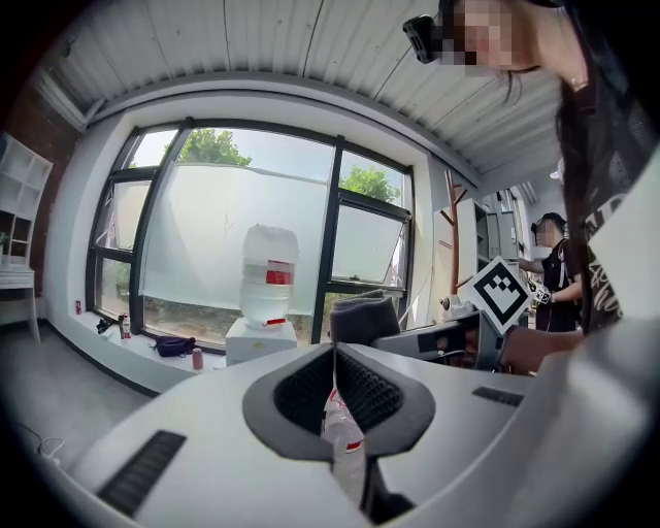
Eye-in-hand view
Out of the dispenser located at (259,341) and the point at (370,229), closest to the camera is the dispenser located at (259,341).
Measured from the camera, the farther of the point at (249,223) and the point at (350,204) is the point at (350,204).
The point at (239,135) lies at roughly 116.6 centimeters from the camera.
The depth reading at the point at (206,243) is 109.4 centimeters.
